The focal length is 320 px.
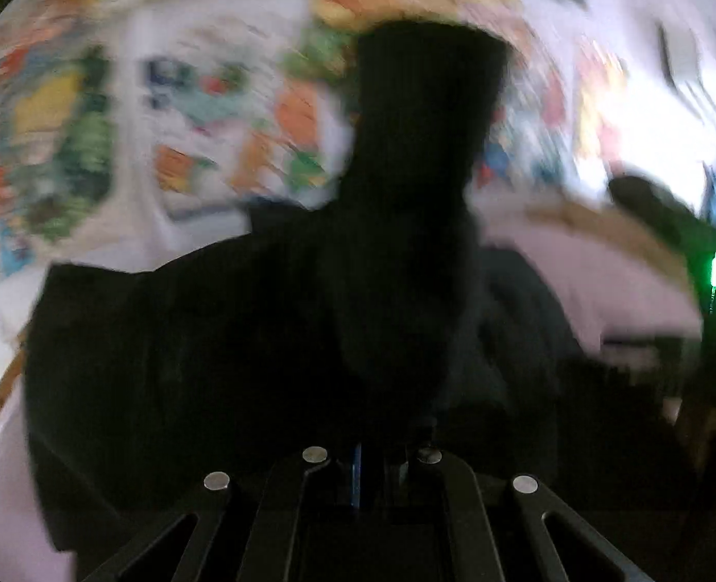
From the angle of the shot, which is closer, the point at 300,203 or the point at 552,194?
the point at 300,203

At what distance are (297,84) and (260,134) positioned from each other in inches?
3.64

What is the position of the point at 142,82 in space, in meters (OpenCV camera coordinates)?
(-0.318, -0.312, 0.306)

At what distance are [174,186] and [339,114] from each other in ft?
0.86

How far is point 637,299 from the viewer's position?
26.3 cm

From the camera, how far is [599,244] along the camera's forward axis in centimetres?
35.5

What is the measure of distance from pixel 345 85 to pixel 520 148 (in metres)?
0.36

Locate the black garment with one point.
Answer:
[263,354]

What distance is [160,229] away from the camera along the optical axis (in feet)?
1.33

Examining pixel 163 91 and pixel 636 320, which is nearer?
pixel 636 320

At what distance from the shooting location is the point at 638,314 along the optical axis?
0.825 feet

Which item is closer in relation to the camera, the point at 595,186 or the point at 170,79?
the point at 170,79

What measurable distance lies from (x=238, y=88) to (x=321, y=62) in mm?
126

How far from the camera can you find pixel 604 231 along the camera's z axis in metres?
0.46

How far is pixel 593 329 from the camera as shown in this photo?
27.4 centimetres

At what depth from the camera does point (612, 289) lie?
292mm

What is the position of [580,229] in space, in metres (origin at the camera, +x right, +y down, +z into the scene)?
(0.449, -0.133, 0.516)

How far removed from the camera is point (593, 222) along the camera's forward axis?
0.48 meters
